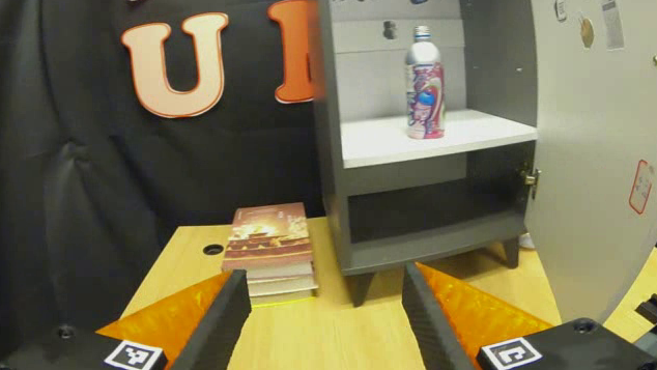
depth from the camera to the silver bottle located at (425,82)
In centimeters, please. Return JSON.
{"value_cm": 50.1}
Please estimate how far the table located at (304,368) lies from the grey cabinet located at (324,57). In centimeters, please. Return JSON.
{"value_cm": 56.9}
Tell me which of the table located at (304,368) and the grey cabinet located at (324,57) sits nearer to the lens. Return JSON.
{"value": "grey cabinet"}
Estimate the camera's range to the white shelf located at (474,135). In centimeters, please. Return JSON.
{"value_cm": 53.8}
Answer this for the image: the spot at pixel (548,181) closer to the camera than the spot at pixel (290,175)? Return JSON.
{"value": true}
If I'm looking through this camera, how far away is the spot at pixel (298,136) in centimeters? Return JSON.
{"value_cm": 96.3}
